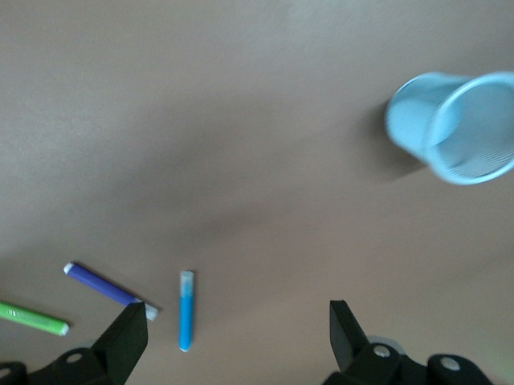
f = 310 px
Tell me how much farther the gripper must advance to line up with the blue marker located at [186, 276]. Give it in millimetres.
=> 243 mm
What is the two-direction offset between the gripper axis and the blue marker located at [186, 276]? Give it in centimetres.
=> Left by 8.3 cm / down by 7.9 cm
